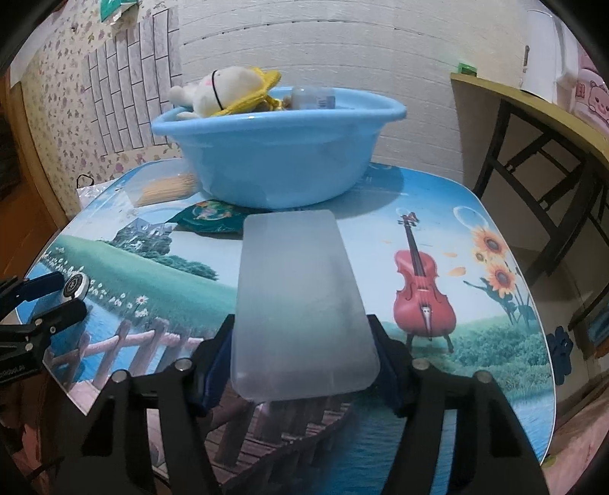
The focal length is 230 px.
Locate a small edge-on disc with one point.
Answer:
[75,286]

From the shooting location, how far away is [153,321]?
0.415 feet

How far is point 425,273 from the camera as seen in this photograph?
155mm

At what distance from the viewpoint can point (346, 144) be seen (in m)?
0.157

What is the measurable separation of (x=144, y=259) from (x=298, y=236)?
0.135 m

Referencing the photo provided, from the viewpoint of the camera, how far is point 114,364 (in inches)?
3.96

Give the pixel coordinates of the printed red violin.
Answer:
(423,282)

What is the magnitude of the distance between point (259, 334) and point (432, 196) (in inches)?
9.70

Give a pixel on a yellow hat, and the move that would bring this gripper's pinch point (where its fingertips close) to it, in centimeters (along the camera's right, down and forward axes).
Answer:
(271, 79), offset (-3.4, -22.9, 6.8)

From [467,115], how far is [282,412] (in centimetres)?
89.4

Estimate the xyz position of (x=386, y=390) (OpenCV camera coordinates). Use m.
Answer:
(0.032, 0.050, 0.073)

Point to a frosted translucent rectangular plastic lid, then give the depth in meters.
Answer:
(300, 300), 0.108 meters

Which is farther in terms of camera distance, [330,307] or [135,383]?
[330,307]

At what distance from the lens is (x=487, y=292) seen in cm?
13.9

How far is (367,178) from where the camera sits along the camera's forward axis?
259 mm

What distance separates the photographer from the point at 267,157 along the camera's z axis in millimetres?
148

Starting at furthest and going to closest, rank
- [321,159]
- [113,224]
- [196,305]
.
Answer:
[113,224], [321,159], [196,305]

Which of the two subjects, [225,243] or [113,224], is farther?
[113,224]

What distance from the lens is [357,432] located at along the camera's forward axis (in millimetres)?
85

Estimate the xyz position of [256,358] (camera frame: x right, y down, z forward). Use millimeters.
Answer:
(-18, 40, 86)

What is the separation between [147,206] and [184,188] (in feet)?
0.171
